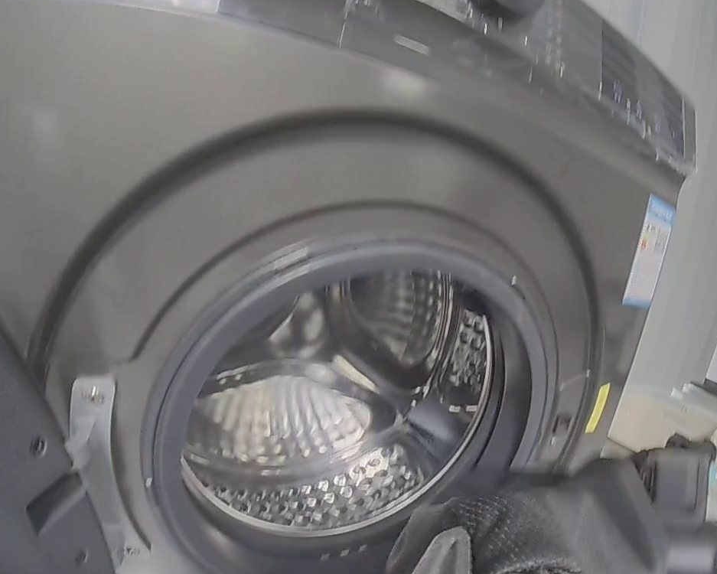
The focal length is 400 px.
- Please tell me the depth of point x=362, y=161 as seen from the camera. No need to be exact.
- About 22 centimeters.
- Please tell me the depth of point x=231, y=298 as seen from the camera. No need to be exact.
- About 21 centimeters.
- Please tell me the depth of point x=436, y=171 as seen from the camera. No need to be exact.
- About 24 centimeters.
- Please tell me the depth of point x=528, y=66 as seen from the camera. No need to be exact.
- About 22 centimeters.
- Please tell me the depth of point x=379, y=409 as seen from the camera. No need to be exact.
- About 63 centimeters.
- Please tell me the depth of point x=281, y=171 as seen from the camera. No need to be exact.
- About 21 centimeters.
